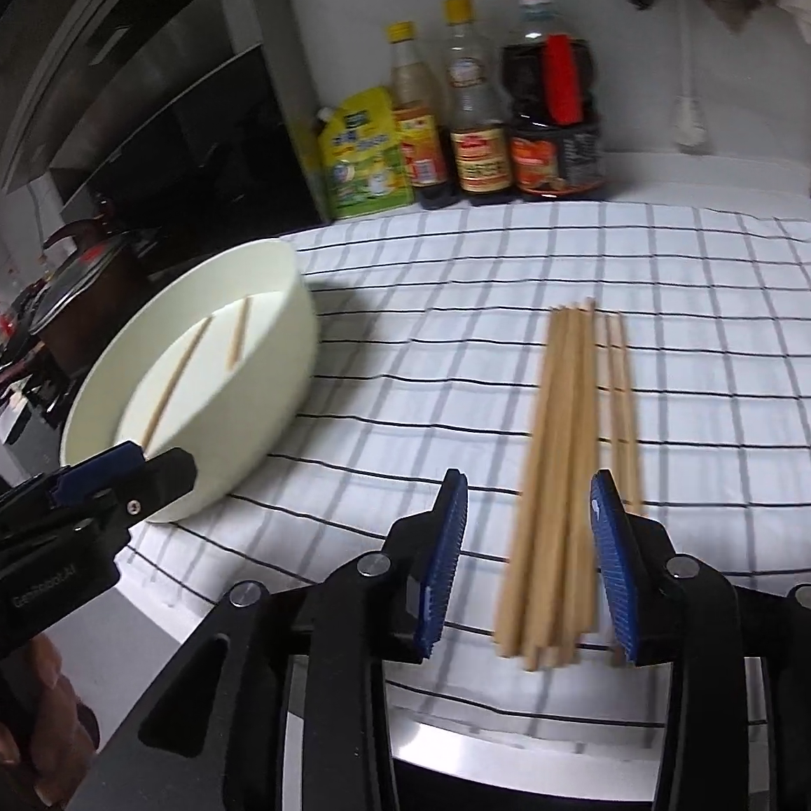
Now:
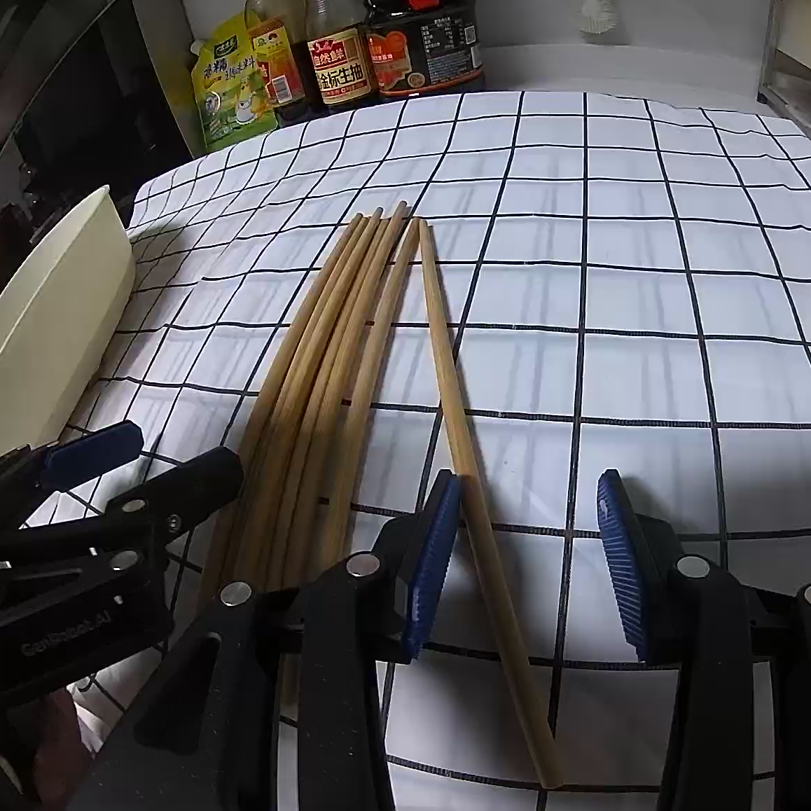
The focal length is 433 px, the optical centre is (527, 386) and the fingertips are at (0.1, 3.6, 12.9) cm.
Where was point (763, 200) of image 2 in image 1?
out of view
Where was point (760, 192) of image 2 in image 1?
out of view
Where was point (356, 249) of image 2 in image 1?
[567, 333]
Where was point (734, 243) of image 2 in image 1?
out of view
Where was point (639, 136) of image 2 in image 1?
[739, 249]
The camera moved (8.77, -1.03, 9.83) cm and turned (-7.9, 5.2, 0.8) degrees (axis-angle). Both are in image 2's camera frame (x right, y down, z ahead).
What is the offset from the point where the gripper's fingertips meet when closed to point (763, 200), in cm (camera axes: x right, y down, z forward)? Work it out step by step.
Match in image 1: out of view, so can't triangulate
Estimated depth ≈ 20.2 cm
Right of the camera ≈ 13.4 cm
Down from the camera ≈ -10.6 cm
From the fingertips = (right, down, depth) - fingertips = (13.4, -10.6, 20.2) - (0.1, 3.6, 12.9) = (13.3, -14.2, 7.3) cm
Between the fingers? no
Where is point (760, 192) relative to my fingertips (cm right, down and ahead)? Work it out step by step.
Match in image 1: out of view, so can't triangulate
Estimated depth ≈ 20.6 cm
Right of the camera ≈ 13.5 cm
Down from the camera ≈ -11.3 cm
From the fingertips = (right, down, depth) - fingertips = (13.5, -11.3, 20.6) - (0.1, 3.6, 12.9) = (13.4, -14.9, 7.7) cm
Between the fingers? no
